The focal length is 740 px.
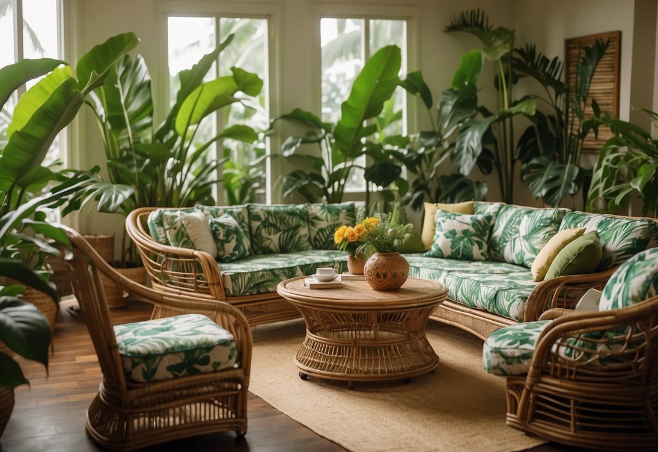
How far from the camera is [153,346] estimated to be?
3.08 metres

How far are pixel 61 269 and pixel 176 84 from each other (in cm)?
198

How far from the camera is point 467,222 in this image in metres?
5.26

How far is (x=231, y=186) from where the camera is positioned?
668cm

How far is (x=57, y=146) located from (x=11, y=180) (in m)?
2.69

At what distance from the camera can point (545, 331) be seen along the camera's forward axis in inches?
122

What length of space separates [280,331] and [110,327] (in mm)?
2314

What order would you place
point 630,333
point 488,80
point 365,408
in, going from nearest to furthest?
point 630,333 → point 365,408 → point 488,80

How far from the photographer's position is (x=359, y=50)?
6953 mm

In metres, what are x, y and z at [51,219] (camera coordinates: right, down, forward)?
(-2.28, -0.05, 6.05)

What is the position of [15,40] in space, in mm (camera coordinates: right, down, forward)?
(-2383, -1411, 5581)

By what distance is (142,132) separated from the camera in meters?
5.93

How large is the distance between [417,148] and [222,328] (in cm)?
395

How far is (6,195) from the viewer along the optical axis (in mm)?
3570

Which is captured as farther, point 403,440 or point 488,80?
point 488,80

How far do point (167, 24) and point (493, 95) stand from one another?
3.22m

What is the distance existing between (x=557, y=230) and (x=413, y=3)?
3.17 metres

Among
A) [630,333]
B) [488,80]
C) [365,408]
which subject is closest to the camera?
[630,333]

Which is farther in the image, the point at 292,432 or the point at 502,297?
the point at 502,297

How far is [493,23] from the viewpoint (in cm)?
722

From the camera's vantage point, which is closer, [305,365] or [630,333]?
[630,333]

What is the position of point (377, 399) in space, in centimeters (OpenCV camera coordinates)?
(25, 88, 375)

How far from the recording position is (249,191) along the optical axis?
6836mm
